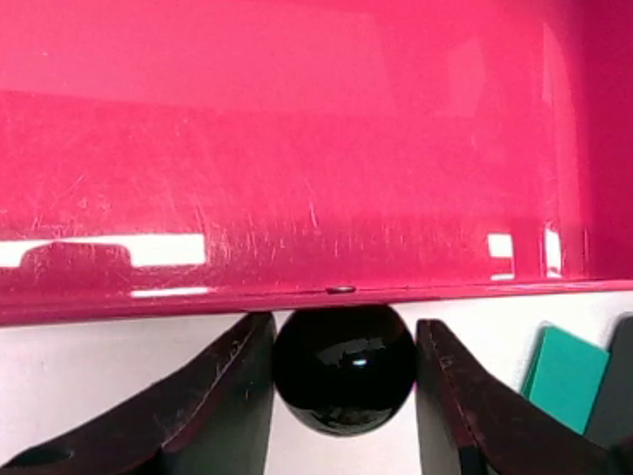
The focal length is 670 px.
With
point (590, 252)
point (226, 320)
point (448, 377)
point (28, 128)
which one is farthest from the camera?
point (226, 320)

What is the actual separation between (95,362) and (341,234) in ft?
0.473

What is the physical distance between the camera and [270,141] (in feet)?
0.542

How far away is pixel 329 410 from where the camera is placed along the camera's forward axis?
0.134 meters

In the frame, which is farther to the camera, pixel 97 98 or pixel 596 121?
pixel 596 121

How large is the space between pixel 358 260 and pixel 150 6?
7.7cm

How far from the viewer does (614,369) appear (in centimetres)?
35.2

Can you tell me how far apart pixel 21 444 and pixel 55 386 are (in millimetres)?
24

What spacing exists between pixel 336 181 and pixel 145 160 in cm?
4.6

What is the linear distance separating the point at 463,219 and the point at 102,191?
0.091 m

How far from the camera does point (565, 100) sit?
0.187m

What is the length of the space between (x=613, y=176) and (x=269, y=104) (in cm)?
9.4

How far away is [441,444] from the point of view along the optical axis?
9.1 centimetres

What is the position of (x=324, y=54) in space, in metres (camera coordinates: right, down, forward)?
(0.002, -0.046, 0.169)

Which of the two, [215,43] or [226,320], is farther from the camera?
[226,320]

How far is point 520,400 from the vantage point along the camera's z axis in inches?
3.66

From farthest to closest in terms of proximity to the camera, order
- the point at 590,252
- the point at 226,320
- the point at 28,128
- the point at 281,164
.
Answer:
1. the point at 226,320
2. the point at 590,252
3. the point at 281,164
4. the point at 28,128

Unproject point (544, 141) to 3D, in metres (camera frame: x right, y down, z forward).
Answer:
(0.064, -0.027, 0.186)

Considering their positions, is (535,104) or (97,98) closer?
(97,98)

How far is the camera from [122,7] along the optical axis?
0.152 m

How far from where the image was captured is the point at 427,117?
0.176m

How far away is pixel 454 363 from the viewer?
0.356 ft

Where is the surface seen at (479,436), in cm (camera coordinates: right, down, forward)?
(2.0, 2.4, 7.9)
